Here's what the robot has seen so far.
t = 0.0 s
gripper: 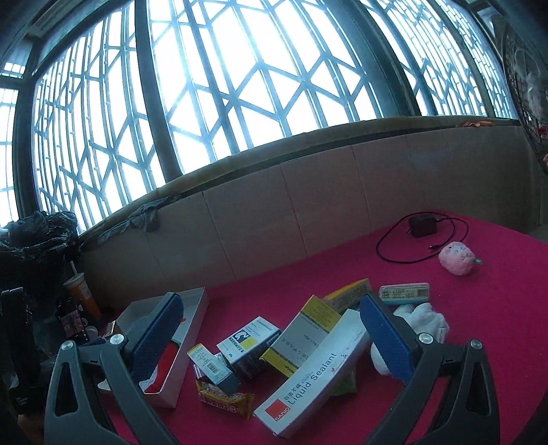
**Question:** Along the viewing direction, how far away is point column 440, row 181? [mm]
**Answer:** Approx. 525 mm.

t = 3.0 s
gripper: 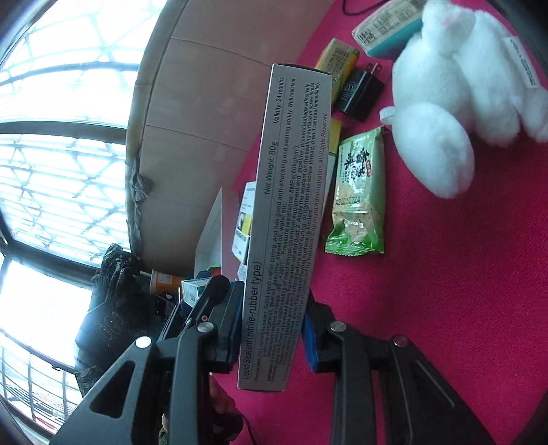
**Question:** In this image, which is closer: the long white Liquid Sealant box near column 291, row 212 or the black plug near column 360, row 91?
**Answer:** The long white Liquid Sealant box.

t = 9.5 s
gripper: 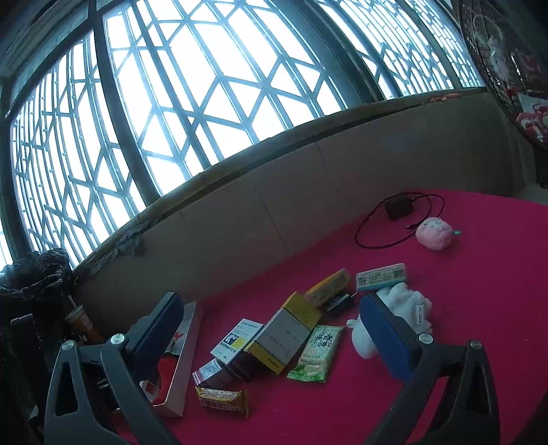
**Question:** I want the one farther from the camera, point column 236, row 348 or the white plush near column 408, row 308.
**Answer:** Point column 236, row 348.

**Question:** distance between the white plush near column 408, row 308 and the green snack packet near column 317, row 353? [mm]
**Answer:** Approx. 126 mm.

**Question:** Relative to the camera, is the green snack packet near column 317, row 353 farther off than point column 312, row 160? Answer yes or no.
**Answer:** No.

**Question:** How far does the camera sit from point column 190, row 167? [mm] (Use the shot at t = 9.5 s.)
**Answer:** Approx. 692 mm.

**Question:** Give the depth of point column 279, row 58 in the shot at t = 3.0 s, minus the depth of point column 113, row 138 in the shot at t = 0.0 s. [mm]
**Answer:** -323 mm.

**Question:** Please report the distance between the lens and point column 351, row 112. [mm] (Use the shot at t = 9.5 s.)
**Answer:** Approx. 557 mm.

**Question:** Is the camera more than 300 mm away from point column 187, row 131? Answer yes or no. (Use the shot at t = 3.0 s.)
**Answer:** Yes.

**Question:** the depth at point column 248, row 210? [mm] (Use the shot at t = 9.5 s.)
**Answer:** Approx. 529 mm.

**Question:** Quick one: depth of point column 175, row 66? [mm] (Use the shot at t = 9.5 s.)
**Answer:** Approx. 584 mm.

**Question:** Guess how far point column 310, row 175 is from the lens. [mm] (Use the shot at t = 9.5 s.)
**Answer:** Approx. 534 mm.

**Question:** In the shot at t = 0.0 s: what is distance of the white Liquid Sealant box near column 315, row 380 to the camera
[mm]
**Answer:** Approx. 176 mm.

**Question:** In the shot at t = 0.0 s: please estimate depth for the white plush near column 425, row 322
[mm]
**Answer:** Approx. 165 mm.

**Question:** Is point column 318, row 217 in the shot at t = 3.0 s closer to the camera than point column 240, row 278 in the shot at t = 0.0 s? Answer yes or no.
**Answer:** Yes.

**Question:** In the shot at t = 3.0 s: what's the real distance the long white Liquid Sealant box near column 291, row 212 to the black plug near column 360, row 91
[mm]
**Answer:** Approx. 127 mm.

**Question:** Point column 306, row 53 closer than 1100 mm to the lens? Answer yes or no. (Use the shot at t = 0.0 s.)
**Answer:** Yes.

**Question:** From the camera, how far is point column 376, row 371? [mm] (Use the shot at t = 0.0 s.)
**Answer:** Approx. 187 mm.

